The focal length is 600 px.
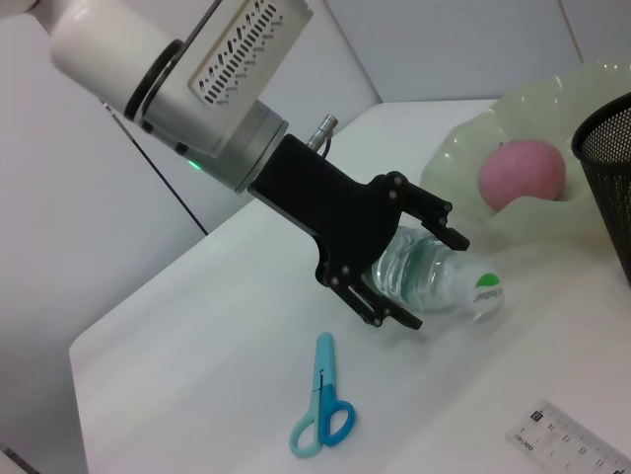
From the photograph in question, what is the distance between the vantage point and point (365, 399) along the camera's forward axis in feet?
1.39

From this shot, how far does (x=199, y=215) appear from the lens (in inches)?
36.51

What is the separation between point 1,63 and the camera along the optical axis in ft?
2.49

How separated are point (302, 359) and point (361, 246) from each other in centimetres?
16.3

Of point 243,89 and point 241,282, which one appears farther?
point 241,282

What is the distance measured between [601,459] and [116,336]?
60.9 centimetres

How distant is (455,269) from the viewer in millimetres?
395

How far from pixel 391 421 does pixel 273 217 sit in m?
0.45

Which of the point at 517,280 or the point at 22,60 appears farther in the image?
the point at 22,60

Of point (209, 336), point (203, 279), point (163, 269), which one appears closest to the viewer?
point (209, 336)

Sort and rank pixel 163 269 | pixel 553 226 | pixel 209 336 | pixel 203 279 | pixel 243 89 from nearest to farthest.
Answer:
pixel 243 89 < pixel 553 226 < pixel 209 336 < pixel 203 279 < pixel 163 269

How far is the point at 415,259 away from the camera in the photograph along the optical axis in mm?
420

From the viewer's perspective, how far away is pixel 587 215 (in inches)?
16.09

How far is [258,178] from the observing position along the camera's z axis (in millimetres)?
355

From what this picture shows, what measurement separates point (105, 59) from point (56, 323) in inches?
25.21

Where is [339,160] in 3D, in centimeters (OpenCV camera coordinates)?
(2.5, -11.1, 84.9)

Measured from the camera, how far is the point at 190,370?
0.59 metres

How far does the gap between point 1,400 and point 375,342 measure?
1.999 feet

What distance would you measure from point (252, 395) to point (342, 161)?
423 mm

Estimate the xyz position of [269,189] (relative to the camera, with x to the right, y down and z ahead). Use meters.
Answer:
(-0.032, -0.029, 0.358)

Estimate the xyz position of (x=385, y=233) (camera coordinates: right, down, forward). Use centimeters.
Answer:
(4.1, -0.3, 37.9)

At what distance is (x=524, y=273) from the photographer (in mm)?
443

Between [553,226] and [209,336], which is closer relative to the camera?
[553,226]
